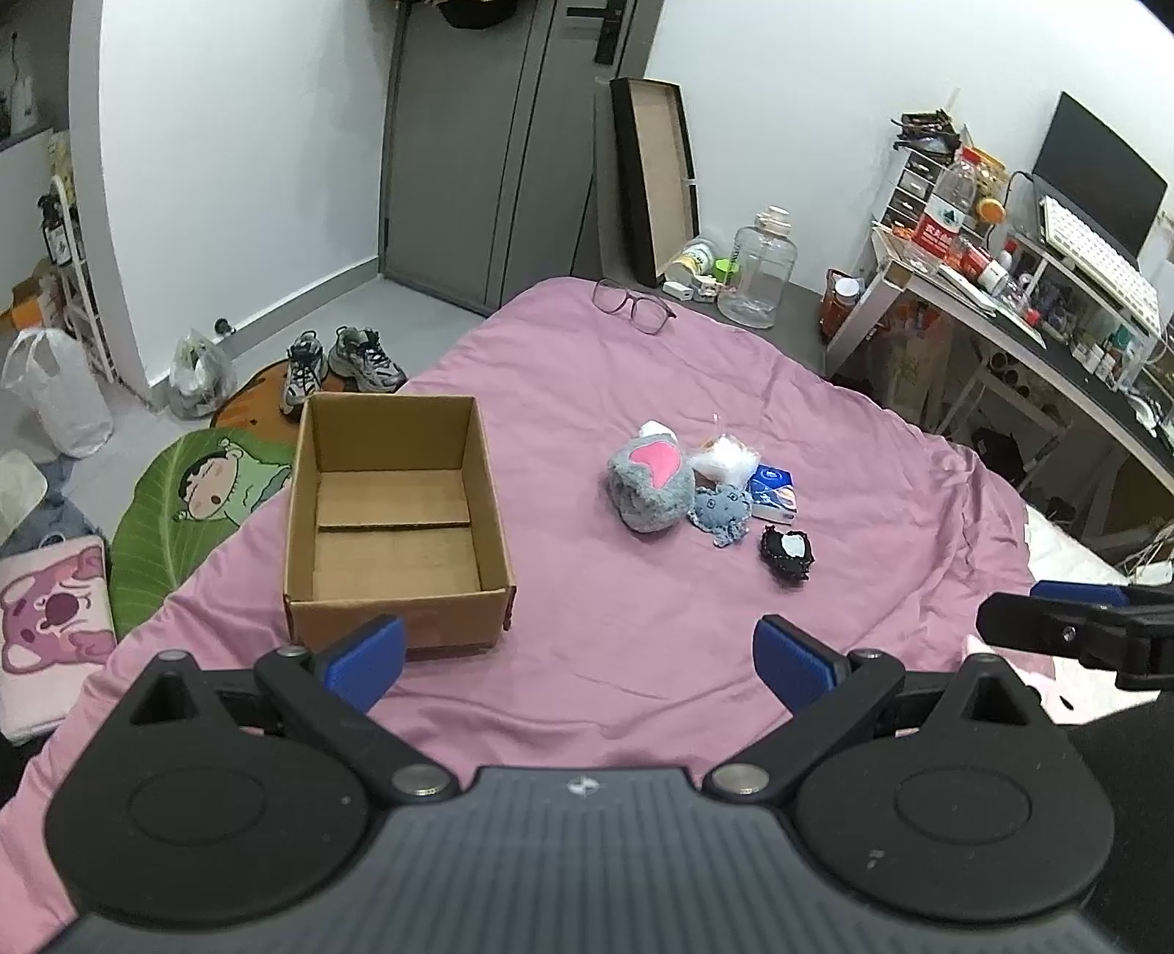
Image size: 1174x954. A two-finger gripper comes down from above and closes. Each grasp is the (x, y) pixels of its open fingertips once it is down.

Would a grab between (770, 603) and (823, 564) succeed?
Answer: No

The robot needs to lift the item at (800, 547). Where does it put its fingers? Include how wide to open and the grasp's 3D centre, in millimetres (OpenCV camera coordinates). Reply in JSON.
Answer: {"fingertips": [[750, 555], [817, 560]], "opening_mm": 77, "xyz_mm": [204, 69, 521]}

